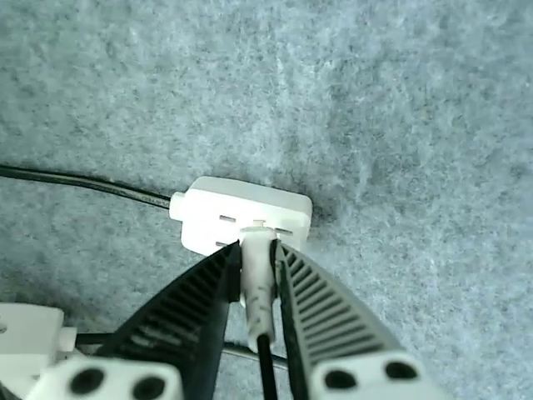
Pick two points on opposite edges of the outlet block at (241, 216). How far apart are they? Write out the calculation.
Real span ≈ 6.0 cm
Edge pixels: (170, 216), (311, 216)
Apparent span = 311 - 170 = 141 px
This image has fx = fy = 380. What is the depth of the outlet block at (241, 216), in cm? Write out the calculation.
Distance from the camera = focal length * real span / apparent span = 380 * 6.0 / 141 = 16.2 cm
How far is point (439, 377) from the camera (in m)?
0.18
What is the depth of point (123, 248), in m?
0.19
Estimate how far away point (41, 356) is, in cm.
17.2
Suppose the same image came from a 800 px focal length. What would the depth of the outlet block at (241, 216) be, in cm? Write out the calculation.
Distance from the camera = focal length * real span / apparent span = 800 * 6.0 / 141 = 34.0 cm
